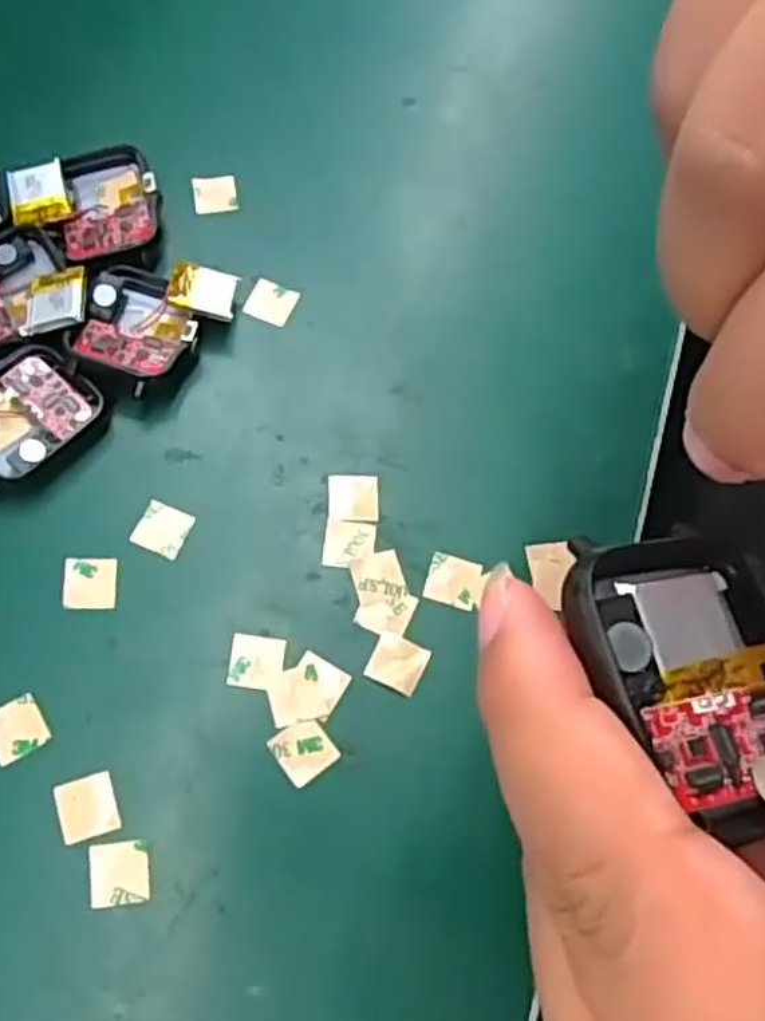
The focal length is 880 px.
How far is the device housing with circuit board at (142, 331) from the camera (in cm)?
28.7
